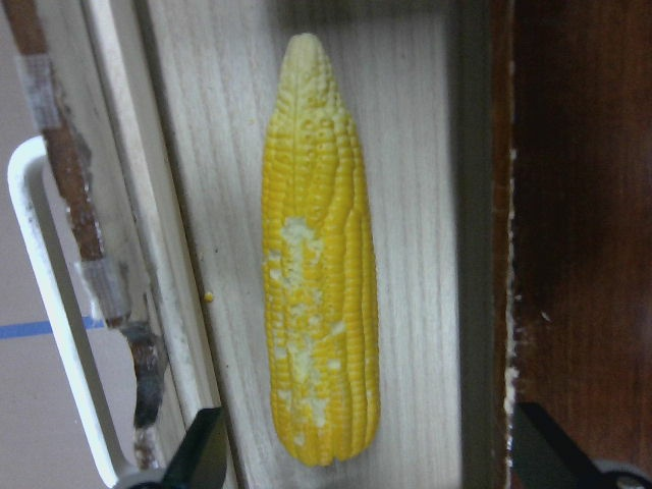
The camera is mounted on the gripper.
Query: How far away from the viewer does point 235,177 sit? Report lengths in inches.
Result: 8.5
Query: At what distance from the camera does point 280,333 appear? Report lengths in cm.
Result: 19.4
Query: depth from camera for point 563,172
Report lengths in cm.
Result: 14.4
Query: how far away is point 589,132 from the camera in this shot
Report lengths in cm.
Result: 14.2
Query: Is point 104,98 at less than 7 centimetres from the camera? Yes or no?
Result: no
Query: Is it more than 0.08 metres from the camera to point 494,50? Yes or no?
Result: yes
